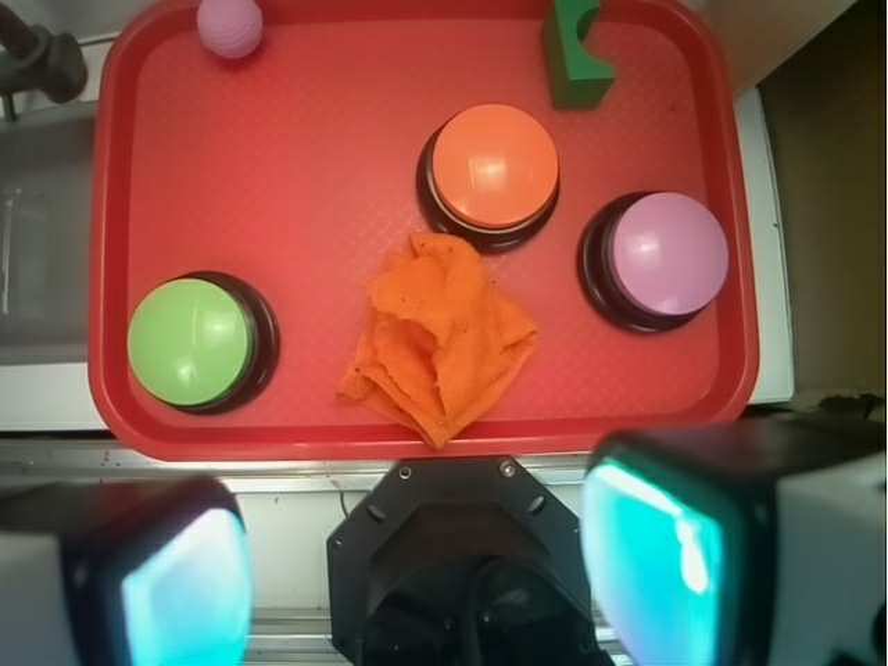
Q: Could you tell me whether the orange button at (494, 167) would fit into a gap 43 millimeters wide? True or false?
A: false
